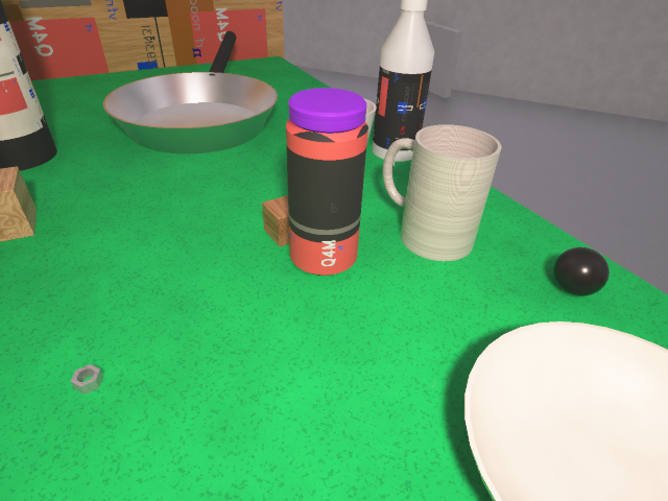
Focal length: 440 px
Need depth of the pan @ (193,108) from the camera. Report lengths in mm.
709 millimetres
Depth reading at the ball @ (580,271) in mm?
364 millimetres
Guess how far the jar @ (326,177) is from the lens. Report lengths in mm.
332 millimetres
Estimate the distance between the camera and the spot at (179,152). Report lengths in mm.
583 millimetres
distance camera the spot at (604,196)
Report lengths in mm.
1829 millimetres
